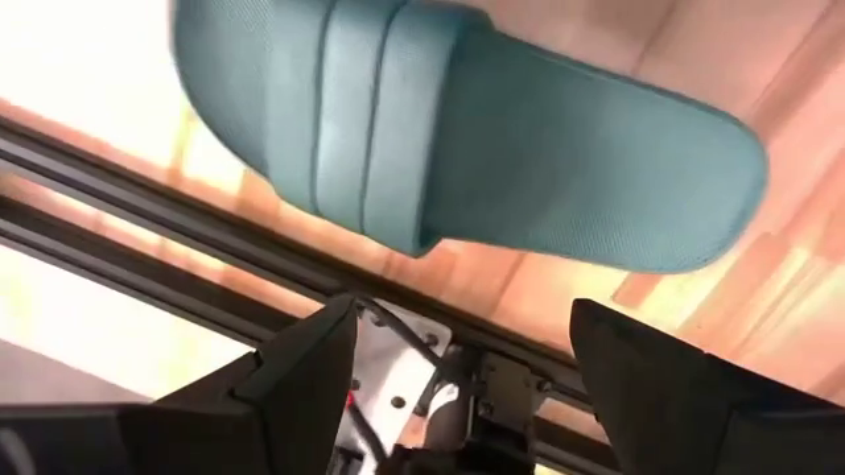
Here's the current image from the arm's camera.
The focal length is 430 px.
In gripper-forward terms, how far away is the black frame rail near <159, 198> from the tips? Reply in plain English.
Answer: 0.144 meters.
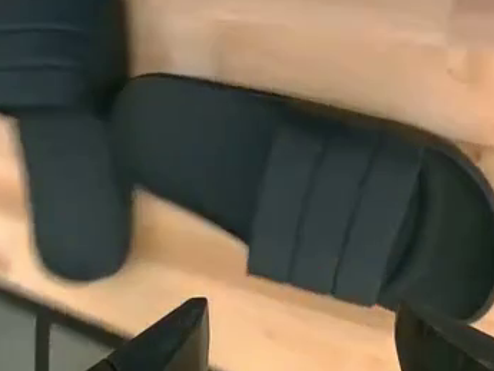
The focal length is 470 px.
In gripper-forward terms, how far away is the strapped black slide near <308, 198> from the tips? Reply in plain English.
Answer: 0.117 meters.
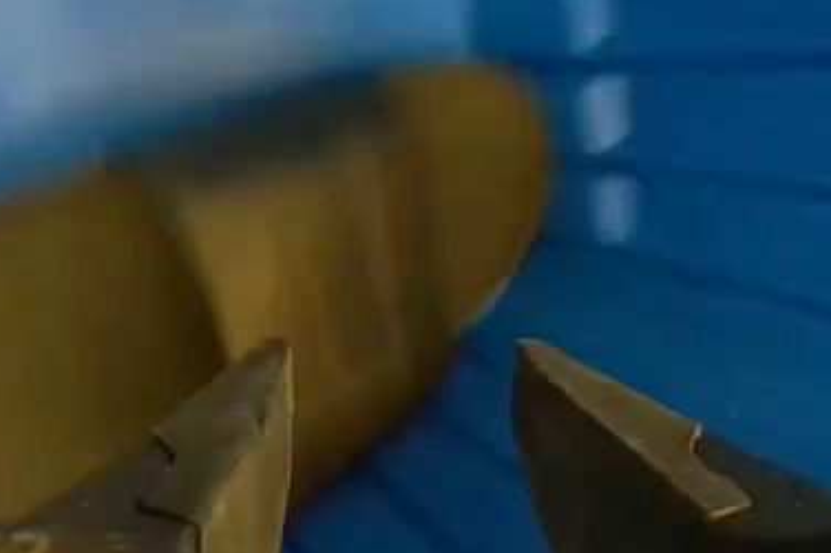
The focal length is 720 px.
In gripper-forward terms, how far away is the black rubber slide sandal near <45, 328> from the tips? Reply in plain English.
Answer: 0.063 meters.
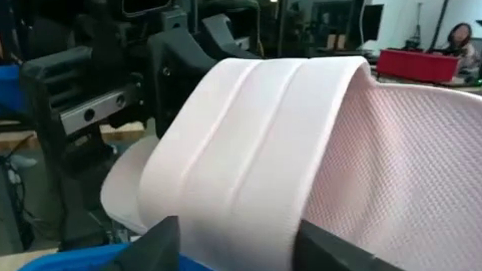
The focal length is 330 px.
In gripper-forward terms, how far away is the textured footbed near <433, 167> from the tips? Reply in plain English.
Answer: 0.016 meters.
